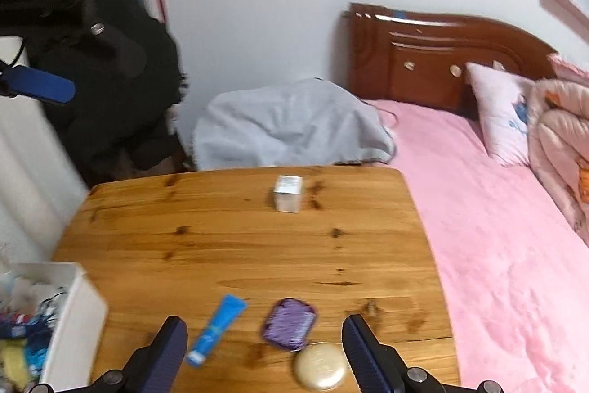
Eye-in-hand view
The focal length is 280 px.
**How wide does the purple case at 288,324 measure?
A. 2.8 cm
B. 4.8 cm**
B.

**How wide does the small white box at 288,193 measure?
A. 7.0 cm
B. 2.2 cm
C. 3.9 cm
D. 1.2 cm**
C.

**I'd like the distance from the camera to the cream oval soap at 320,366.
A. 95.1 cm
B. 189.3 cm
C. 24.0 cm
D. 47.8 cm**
C.

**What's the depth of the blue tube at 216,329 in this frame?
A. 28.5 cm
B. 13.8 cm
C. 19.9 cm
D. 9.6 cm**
A.

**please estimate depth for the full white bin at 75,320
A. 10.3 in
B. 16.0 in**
A.

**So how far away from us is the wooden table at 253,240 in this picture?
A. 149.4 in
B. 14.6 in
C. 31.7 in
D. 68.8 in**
B.

